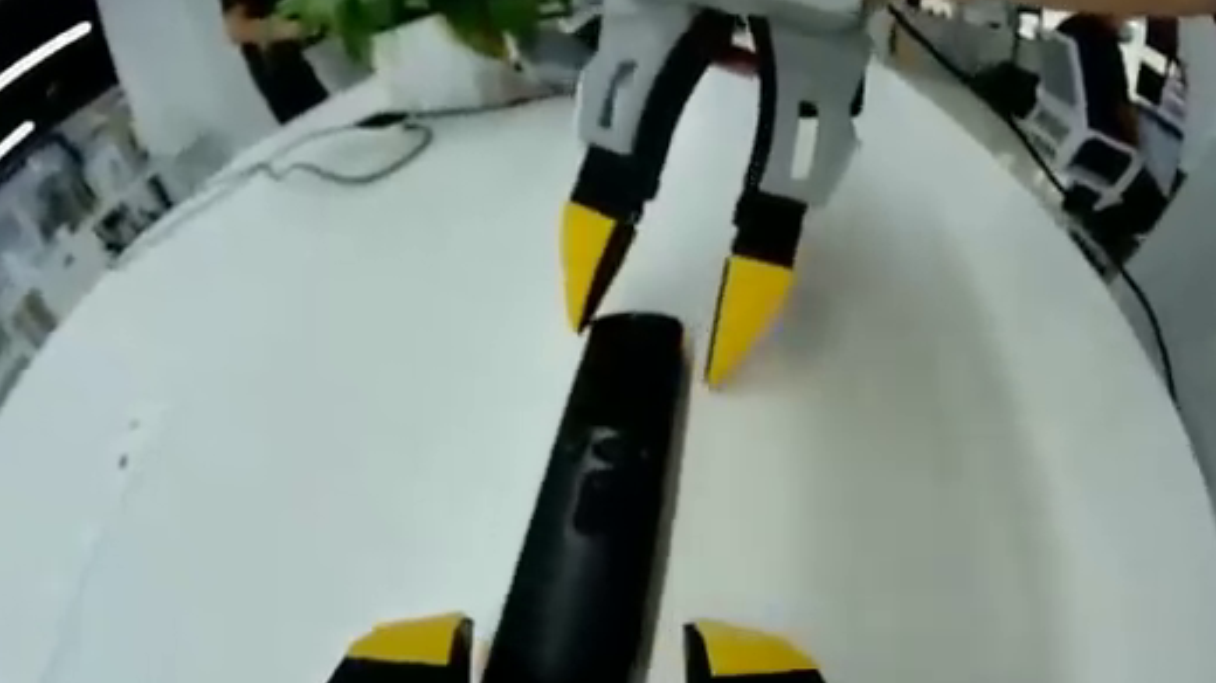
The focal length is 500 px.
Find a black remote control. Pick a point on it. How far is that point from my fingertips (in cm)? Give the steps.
Where the fingertips would meet: pixel (572, 562), depth: about 12.4 cm
Black remote control: pixel (567, 646), depth: about 11.9 cm
Ahead = object depth - fingertip depth = 11.9 - 12.4 = -0.5 cm
Right of the fingertips: about -0.1 cm
Down from the fingertips: about 2.4 cm
Distance = sqrt(ahead^2 + right^2 + down^2) = sqrt((-0.5)^2 + (-0.1)^2 + 2.4^2) = 2.5 cm
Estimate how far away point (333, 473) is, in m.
0.190
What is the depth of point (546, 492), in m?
0.157
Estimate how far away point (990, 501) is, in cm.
12.9
